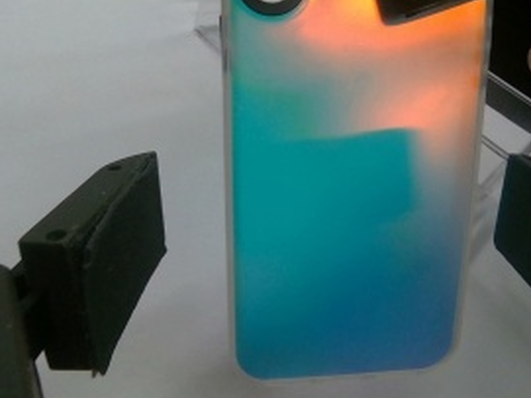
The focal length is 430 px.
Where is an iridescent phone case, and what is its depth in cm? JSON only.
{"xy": [357, 100], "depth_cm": 11.3}
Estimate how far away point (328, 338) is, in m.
0.129
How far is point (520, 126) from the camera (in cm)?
27.8
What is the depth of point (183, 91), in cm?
28.5
